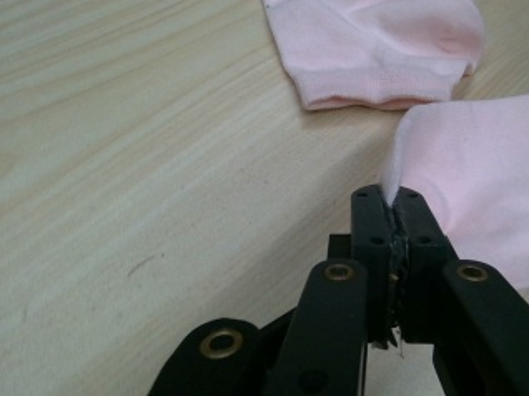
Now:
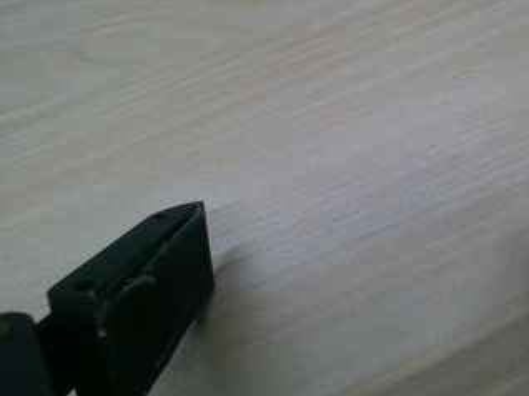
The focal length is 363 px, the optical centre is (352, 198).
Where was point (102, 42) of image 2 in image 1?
out of view
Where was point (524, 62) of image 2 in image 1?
[218, 221]
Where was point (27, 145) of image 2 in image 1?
out of view
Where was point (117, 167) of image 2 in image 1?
out of view
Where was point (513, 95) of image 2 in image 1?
[205, 269]
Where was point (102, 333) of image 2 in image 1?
on the gripper
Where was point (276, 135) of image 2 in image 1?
out of view
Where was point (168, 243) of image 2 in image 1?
on the gripper
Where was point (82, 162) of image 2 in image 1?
out of view
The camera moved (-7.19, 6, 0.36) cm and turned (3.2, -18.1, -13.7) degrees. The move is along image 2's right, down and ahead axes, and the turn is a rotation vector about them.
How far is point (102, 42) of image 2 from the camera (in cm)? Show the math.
Same point in image 1: out of view, so can't triangulate
Depth by eye ≈ 14.1 cm
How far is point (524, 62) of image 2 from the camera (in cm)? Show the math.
Same point in image 1: (218, 221)
Lens distortion: small
With the camera's turn undone = (218, 221) rotated by (-3.2, 18.1, 13.7) degrees = (333, 222)
Parallax in x = 333 - 524 = -191 px
Pixels from centre = 333 - 352 = -19 px
Depth = (focal length · move right - pixels from centre · move ahead) / parallax = (363 · (-7.19) - (-19) · 0.36) / (-191) = (-2609.97 - (-6.84)) / (-191) = -2603.13 / (-191) = 13.6 cm
